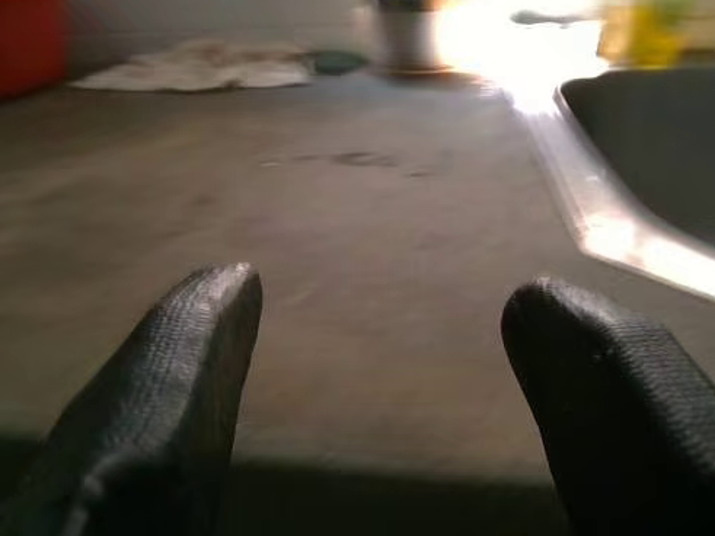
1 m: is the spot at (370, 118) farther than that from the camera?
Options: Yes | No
No

